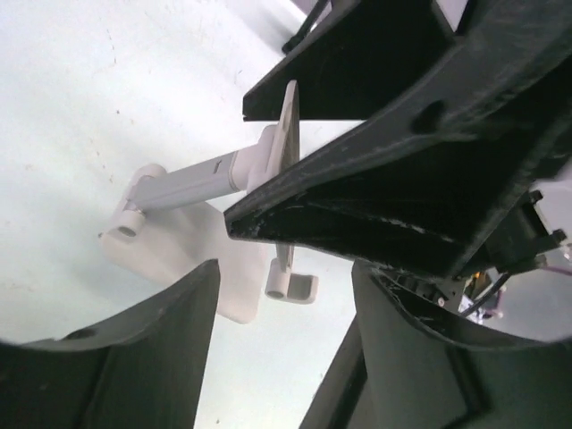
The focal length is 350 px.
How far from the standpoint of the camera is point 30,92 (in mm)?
336

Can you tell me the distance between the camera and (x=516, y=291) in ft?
1.778

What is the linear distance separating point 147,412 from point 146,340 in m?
0.016

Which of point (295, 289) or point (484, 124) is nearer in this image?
point (484, 124)

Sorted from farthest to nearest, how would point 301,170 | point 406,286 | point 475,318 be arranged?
point 475,318 > point 406,286 > point 301,170

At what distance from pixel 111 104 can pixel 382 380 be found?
384mm

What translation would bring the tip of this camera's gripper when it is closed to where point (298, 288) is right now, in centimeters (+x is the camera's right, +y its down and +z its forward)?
(0.7, 2.1, 4.0)

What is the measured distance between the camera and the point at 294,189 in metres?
0.110

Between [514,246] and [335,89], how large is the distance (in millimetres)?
312

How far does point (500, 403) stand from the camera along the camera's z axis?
0.161 feet

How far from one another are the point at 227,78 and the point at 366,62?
350mm

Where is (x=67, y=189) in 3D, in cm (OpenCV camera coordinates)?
(-20.1, -2.6, 31.3)

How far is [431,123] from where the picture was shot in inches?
3.12

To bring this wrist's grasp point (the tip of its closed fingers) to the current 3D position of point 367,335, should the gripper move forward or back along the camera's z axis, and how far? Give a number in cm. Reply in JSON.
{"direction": "back", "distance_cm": 3.3}

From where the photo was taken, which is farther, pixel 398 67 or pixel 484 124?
pixel 398 67

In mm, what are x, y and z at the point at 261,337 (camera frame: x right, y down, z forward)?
(-27, 115, 335)

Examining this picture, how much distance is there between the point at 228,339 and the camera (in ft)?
1.051

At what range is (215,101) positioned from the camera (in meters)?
0.436

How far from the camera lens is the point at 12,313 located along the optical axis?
10.18 inches

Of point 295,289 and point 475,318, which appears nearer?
point 295,289

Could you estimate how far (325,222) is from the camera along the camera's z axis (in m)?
0.122

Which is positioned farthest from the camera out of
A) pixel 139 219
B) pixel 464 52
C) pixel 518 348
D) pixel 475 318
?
pixel 475 318

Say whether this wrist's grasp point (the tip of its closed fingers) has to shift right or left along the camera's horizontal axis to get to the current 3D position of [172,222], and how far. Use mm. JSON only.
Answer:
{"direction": "left", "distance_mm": 65}

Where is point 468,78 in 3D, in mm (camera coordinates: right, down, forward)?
(37, -29, 72)

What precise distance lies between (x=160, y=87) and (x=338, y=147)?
1.232 feet

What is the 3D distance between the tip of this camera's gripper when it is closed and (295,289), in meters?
0.046
